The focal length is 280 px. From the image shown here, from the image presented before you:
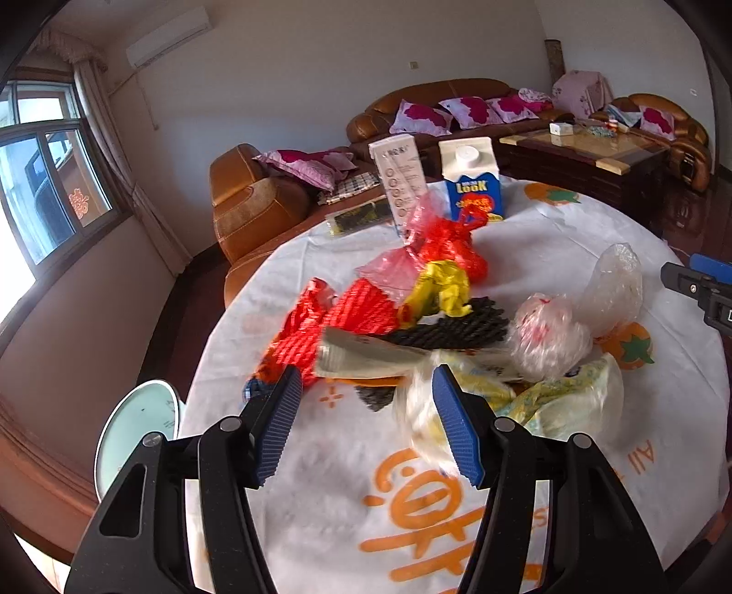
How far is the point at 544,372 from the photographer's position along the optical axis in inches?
5.60

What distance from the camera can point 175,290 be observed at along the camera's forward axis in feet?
6.777

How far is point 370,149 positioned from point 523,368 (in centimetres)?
29.6

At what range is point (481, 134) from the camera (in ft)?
6.030

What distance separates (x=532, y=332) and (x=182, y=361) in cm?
181.0

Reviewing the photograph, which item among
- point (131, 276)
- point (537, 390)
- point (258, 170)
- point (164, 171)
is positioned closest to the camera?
point (537, 390)

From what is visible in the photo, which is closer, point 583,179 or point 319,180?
point 583,179

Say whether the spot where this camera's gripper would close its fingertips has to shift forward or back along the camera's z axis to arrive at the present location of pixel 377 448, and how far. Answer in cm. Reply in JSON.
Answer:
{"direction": "forward", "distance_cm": 4.4}

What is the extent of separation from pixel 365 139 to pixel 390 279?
236.6 centimetres

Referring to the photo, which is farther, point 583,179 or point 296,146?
point 296,146

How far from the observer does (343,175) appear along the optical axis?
1706mm

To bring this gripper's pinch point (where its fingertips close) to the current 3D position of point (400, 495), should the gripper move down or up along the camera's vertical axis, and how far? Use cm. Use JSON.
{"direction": "down", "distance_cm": 8.4}

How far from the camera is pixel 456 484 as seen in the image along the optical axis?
5.35 inches

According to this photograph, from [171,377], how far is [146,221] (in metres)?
1.439

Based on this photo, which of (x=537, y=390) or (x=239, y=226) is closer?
(x=537, y=390)

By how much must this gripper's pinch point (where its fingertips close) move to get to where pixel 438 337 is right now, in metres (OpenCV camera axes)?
(0.050, -0.009, 0.059)

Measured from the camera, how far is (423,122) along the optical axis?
1.916 m

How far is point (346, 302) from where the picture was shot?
0.694 feet

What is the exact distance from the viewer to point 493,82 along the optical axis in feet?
7.292

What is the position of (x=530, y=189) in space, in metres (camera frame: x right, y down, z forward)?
(0.256, -0.173, 0.363)

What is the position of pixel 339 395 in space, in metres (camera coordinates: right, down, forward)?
(-0.022, 0.077, 0.220)

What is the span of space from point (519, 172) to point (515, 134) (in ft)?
2.831

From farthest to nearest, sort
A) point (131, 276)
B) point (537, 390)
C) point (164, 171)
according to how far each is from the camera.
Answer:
point (164, 171) → point (131, 276) → point (537, 390)

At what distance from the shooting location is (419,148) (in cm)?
176.0

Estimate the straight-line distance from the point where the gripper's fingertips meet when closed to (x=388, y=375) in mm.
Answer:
28

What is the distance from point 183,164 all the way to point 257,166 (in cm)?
138.8

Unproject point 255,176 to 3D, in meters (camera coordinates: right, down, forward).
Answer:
(-0.560, -0.627, 1.255)
